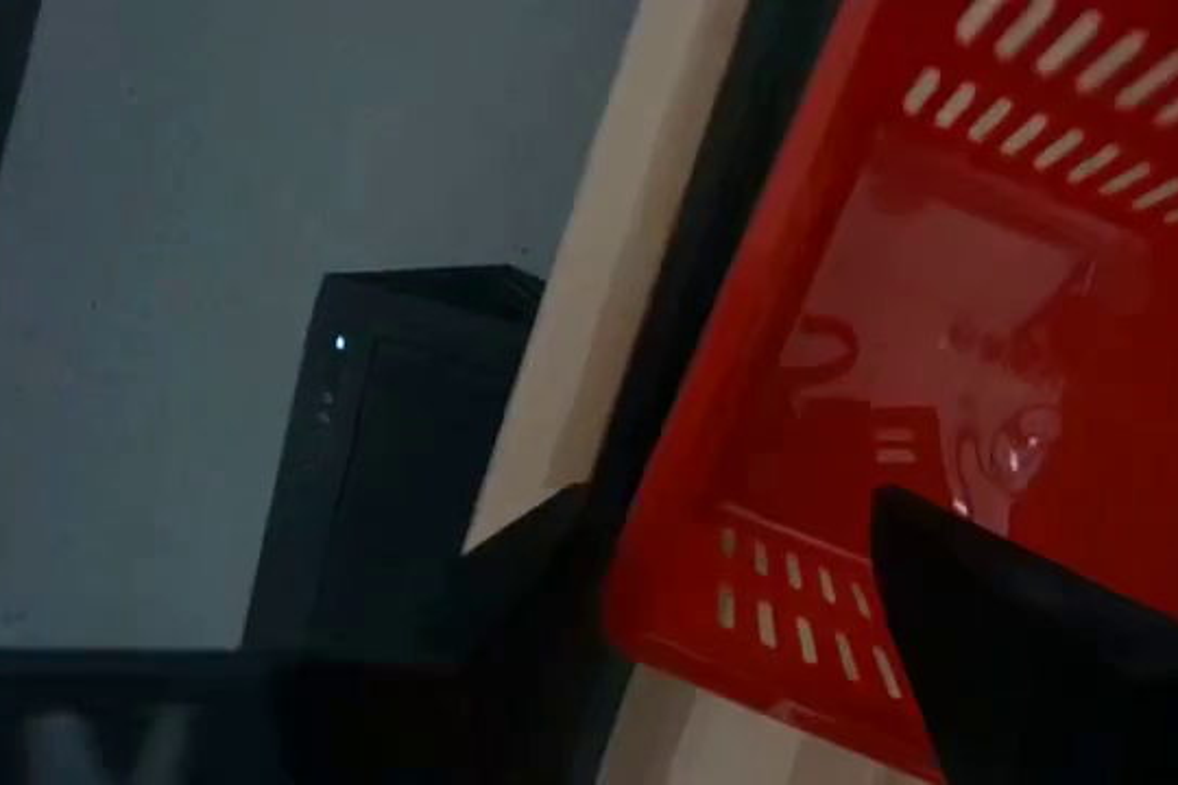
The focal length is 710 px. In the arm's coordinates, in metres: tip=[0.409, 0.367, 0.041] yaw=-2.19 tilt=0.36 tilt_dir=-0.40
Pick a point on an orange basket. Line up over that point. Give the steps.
Orange basket: at (1043, 323)
Spot straight below the gripper: (748, 492)
Offset right in the picture ≈ 0.059 m
Offset up in the picture ≈ 0.034 m
Picture right, in the arm's axes = (cos(yaw), sin(yaw)) = (cos(-2.19), sin(-2.19)) = (-0.580, -0.814)
Picture up, in the arm's axes = (-sin(yaw), cos(yaw)) = (0.814, -0.580)
Move = offset right * picture right + offset up * picture up = 0.059 * (-0.580, -0.814) + 0.034 * (0.814, -0.580) = (-0.007, -0.068) m
Target = tip + move = (0.409, 0.367) + (-0.007, -0.068) = (0.402, 0.299) m
Length of the move = sqrt((-0.007)^2 + (-0.068)^2) = 0.068 m
Lined up already (within 0.02 m)? 0.068 >= 0.02, so no
